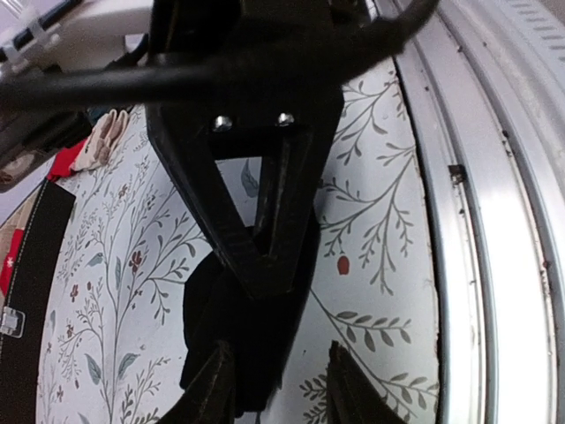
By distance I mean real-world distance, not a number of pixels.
- how far away is the point at <155, 291> from the point at <434, 114>
- 0.188 m or so.
- Where along the depth axis is the point at <357, 145>, counting from the camera?
- It's roughly 0.150 m from the lens.
- Depth reading at the point at <428, 157>?
- That's 0.127 m.
- What's the z-distance of the point at <434, 114> from the camera?
- The point at <434, 114> sits about 0.136 m away.
- Quick one: depth of the point at <56, 353>?
- Close to 0.198 m.
- Let me know the depth of the point at <323, 298>.
- 0.121 m or so.
- At what distance from the camera does the point at <155, 291> appear?
- 0.170 m from the camera.
